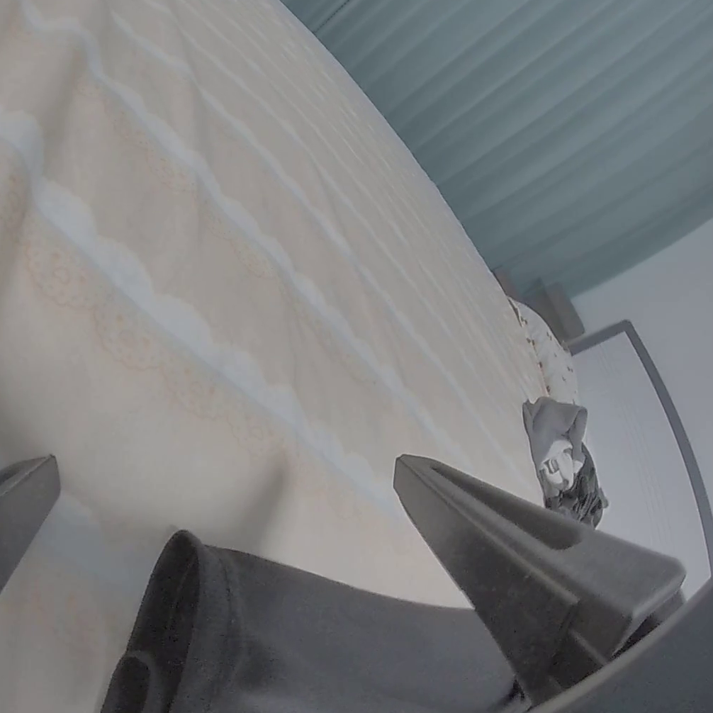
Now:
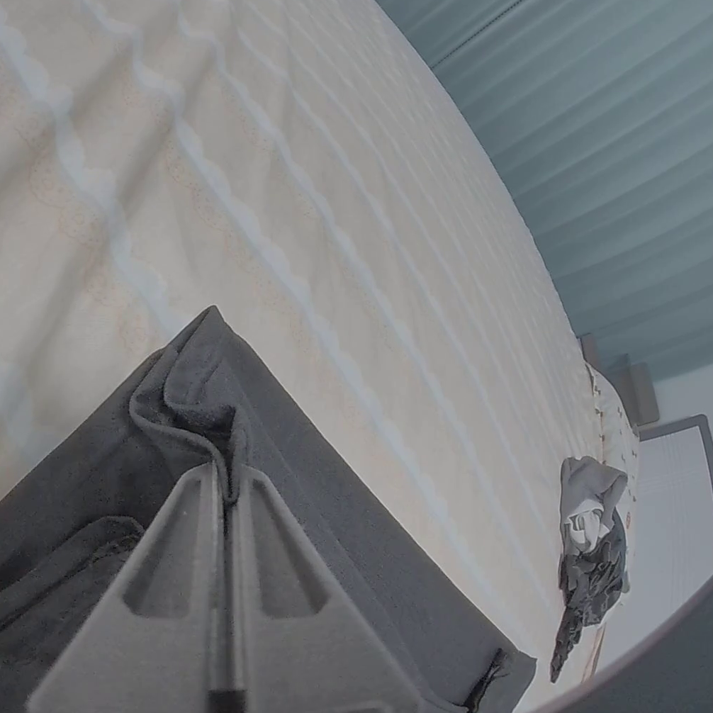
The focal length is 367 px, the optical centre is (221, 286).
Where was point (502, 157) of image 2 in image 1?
[395, 113]
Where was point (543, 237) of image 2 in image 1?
[445, 184]
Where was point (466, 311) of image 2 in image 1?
[426, 308]
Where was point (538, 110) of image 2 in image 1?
[425, 63]
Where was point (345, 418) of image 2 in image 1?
[366, 530]
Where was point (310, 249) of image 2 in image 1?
[276, 325]
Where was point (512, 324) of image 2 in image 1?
[458, 296]
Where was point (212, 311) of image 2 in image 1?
[183, 523]
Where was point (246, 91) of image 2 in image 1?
[138, 101]
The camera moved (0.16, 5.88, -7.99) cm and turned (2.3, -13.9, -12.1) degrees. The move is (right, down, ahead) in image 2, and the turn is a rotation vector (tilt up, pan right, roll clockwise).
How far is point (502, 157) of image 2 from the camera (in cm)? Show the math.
Same point in image 1: (395, 113)
Lens distortion: too large to triangulate
Depth ≈ 117.0 cm
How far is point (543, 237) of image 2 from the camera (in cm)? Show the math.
Same point in image 1: (445, 184)
Lens distortion: too large to triangulate
Depth ≈ 119.3 cm
